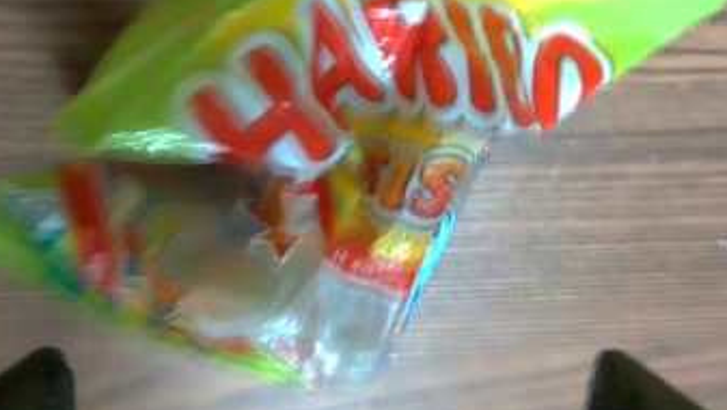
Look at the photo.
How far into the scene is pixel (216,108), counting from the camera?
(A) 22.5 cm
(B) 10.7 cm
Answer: B
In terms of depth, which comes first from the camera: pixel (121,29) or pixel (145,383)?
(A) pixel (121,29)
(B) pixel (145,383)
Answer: A
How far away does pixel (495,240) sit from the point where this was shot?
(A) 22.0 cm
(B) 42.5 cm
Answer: A
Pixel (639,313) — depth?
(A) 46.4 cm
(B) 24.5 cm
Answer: B
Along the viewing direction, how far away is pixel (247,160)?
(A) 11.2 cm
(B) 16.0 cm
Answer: A
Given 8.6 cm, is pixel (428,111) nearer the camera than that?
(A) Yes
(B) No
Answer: B
